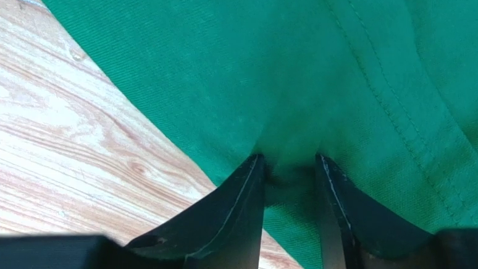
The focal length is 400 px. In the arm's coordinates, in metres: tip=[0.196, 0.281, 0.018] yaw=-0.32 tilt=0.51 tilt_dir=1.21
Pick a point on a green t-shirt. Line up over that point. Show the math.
Green t-shirt: at (273, 19)
Where the gripper would land: (290, 166)
Offset right in the image ~ -0.005 m
Offset up in the image ~ 0.053 m
Image right, in the arm's axes = (cos(yaw), sin(yaw)) = (cos(-0.32), sin(-0.32)) = (0.949, -0.315)
Image up, in the arm's axes = (-sin(yaw), cos(yaw)) = (0.315, 0.949)
Move = offset right * image right + offset up * image up = -0.005 * (0.949, -0.315) + 0.053 * (0.315, 0.949) = (0.012, 0.052) m
New position = tip + move = (0.196, 0.281) + (0.012, 0.052) = (0.208, 0.333) m
Length of the move = sqrt(0.012**2 + 0.052**2) = 0.053 m
Lined up before the move (within 0.02 m)? 0.053 >= 0.02, so no
